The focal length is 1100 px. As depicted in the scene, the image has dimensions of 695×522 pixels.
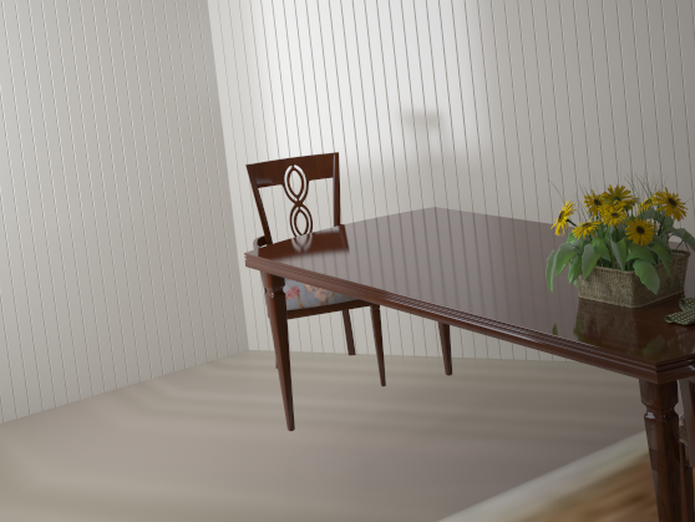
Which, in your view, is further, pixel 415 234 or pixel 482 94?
pixel 482 94

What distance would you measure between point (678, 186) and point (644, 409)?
0.82 m

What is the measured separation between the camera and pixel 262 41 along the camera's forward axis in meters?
4.59

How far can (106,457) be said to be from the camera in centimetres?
397

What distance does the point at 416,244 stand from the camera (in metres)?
3.20

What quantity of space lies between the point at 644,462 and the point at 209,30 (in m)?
2.49

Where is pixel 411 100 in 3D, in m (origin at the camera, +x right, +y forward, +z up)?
(0.26, 4.39, 0.64)

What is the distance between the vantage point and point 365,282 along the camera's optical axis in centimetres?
284

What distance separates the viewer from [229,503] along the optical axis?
11.5ft

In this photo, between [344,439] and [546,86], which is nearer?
[344,439]

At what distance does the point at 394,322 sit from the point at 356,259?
1.61 meters

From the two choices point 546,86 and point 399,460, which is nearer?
point 399,460

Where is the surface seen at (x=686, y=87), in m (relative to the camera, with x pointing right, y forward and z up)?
(1.23, 3.96, 0.62)

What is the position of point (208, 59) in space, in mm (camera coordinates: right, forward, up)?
(-602, 4692, 868)

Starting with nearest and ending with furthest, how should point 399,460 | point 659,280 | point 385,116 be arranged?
1. point 659,280
2. point 399,460
3. point 385,116

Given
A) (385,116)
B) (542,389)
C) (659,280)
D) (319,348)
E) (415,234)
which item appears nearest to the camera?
(659,280)

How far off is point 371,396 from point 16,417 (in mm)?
1409

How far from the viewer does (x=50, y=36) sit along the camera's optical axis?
429 cm

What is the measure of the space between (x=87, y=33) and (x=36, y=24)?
213 mm

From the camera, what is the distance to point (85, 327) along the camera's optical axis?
456 centimetres

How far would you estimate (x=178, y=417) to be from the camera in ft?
14.0

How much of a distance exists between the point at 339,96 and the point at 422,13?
1.66ft

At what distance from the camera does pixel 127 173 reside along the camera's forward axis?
4.56 meters
